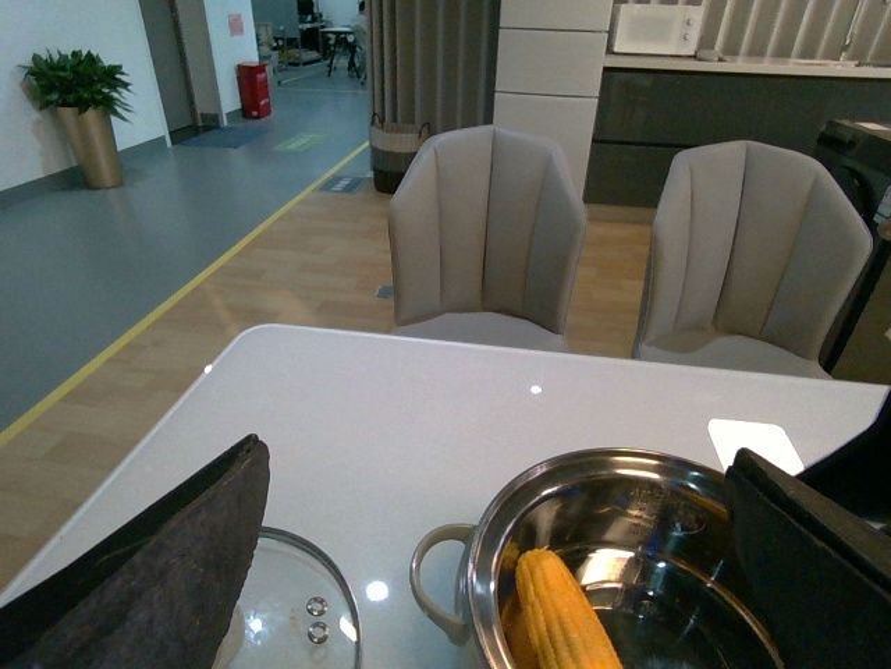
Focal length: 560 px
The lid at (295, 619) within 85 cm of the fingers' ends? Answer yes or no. Yes.
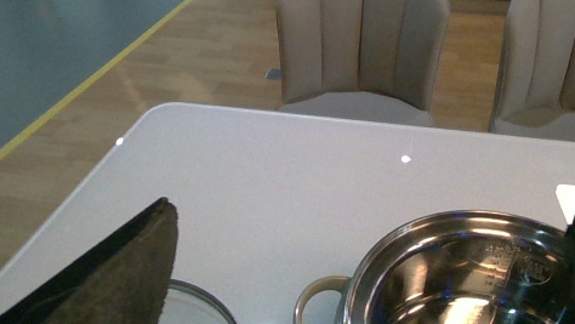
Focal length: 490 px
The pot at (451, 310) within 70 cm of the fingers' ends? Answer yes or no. Yes.
